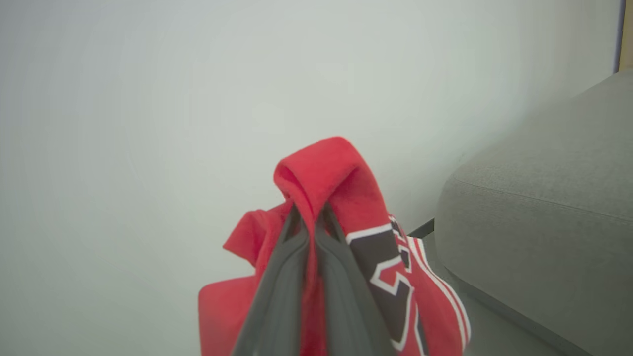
From this vantage point, how far off is the spot at column 48, row 102?
37.0 centimetres

Which is closest to the camera between the spot at column 259, row 13 and the spot at column 345, row 158?
the spot at column 345, row 158

Which sits further from the lens, the jersey near column 341, row 168 or the spot at column 471, row 80?
the spot at column 471, row 80

